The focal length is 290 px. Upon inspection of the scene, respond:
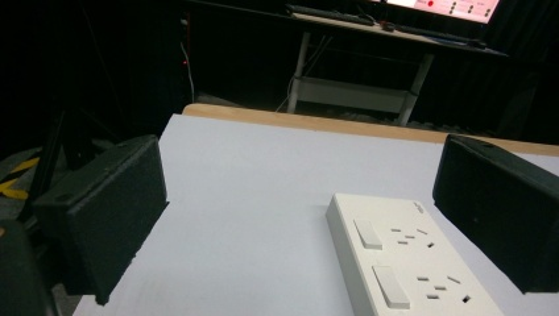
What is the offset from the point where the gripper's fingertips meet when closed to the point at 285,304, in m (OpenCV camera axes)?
(-0.006, 0.095, 0.077)

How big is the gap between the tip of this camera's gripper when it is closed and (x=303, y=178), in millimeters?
212

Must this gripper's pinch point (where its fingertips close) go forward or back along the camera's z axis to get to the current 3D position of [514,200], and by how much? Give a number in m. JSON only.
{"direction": "back", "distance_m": 0.045}

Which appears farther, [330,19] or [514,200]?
[330,19]

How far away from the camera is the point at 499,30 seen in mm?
2069

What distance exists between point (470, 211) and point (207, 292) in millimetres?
163

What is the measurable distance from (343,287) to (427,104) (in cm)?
250.7

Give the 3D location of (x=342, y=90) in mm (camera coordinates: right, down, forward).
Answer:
(430, -470, 1971)

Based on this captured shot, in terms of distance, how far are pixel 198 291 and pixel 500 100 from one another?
113.83 inches

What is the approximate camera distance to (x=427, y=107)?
2362 millimetres

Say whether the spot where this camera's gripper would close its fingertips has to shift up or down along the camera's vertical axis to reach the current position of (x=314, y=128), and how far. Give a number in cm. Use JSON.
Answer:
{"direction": "up", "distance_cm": 5.2}

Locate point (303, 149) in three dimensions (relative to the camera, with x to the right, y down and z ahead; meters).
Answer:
(0.032, -0.012, 0.379)

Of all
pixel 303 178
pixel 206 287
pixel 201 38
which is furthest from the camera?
pixel 201 38

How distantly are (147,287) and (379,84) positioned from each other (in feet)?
7.34

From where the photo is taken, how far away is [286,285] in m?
0.20

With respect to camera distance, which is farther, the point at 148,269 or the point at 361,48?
the point at 361,48

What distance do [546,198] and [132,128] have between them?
5.123ft

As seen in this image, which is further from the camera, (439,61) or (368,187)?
(439,61)

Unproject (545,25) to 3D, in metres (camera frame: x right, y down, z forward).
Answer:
(1.911, -0.956, 2.053)

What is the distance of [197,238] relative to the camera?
0.729 ft

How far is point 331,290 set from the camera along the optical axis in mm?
203

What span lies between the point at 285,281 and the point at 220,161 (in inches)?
6.35

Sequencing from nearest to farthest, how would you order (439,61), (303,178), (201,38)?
(303,178) → (201,38) → (439,61)

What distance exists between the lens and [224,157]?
1.078ft

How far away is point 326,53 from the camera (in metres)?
2.01

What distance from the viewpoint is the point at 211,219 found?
0.24 m

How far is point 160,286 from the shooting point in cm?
18.4
